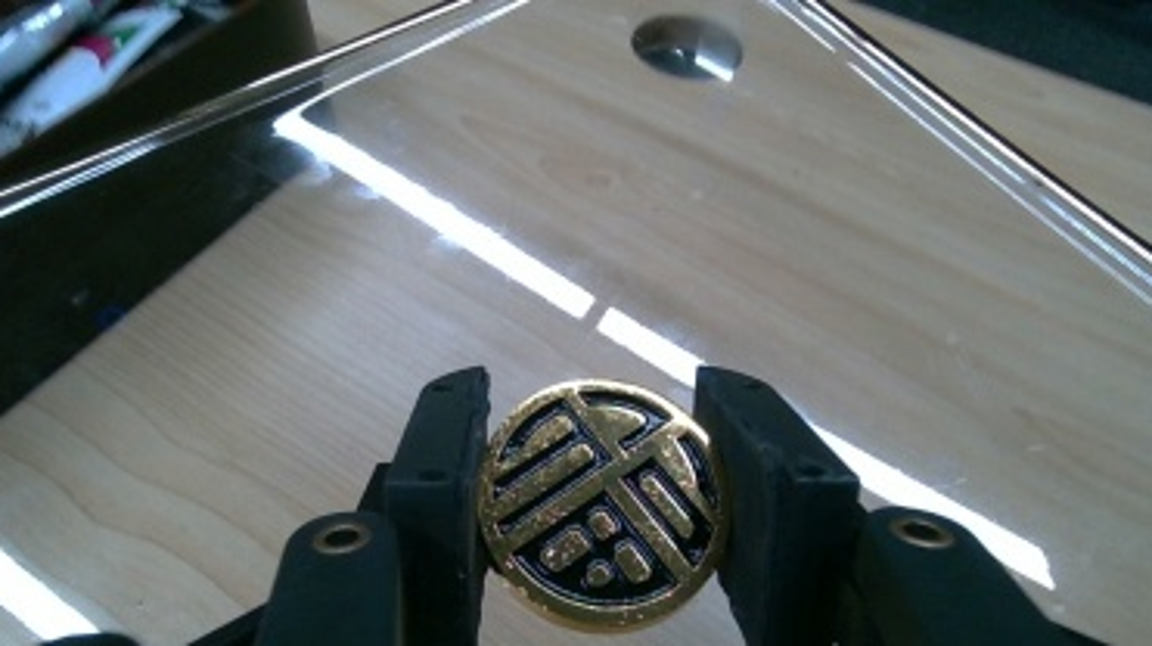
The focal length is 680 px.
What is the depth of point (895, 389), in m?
0.210
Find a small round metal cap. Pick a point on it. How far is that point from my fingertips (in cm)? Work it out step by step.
Where the fingertips would meet: at (589, 411), depth ≈ 11.2 cm
Small round metal cap: at (687, 48), depth ≈ 30.0 cm
Ahead = object depth − fingertip depth = 30.0 − 11.2 = 18.8 cm
Right of the fingertips ≈ 5.9 cm
Down from the fingertips ≈ -15.1 cm
Total distance = √(ahead² + right² + down²) = √(18.8² + 5.9² + (-15.1)²) = 24.8 cm
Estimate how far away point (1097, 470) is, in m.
0.198
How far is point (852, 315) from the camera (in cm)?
22.5
